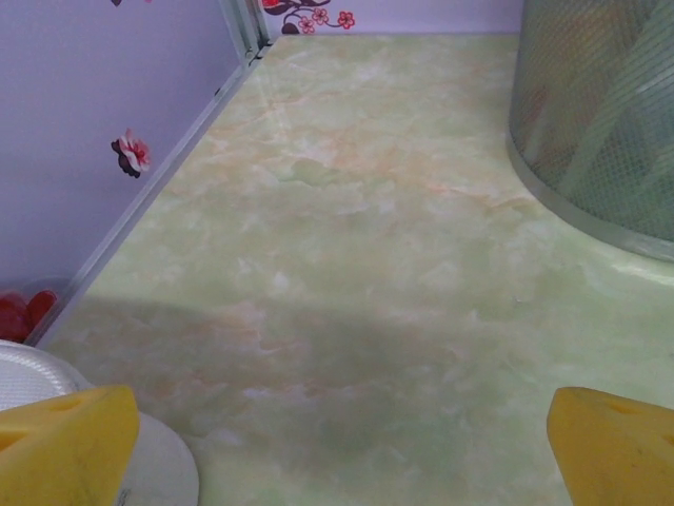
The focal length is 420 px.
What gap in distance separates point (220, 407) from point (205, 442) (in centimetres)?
1.8

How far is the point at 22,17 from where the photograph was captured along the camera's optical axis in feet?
0.926

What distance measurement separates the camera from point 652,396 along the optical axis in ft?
0.613

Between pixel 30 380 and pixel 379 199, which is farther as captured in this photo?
pixel 379 199

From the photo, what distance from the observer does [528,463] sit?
178mm

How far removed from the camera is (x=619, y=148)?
19.7cm

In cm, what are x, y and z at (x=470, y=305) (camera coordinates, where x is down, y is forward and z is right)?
(2.9, 22.8, 7.4)

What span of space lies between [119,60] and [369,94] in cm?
22.0

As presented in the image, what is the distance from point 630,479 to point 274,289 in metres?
0.207

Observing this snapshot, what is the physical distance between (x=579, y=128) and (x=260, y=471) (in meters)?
0.231

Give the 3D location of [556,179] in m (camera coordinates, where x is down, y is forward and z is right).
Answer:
(-0.043, 0.242, 0.129)

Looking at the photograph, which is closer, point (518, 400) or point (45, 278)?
point (518, 400)

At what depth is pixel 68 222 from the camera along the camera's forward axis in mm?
335

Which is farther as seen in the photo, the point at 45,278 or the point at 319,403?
the point at 45,278

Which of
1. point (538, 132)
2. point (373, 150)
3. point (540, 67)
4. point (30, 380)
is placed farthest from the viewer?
point (373, 150)

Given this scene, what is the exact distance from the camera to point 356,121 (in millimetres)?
346

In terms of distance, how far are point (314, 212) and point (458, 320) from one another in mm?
123

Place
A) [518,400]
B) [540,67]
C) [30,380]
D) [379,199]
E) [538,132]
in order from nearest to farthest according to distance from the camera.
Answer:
[30,380]
[518,400]
[540,67]
[538,132]
[379,199]

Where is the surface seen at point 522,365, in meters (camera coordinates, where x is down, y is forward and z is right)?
(0.056, 0.204, 0.092)

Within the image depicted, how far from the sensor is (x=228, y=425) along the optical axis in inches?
8.20

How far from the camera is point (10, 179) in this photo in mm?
288

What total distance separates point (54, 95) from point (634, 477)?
389 millimetres

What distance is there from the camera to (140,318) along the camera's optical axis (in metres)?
0.257
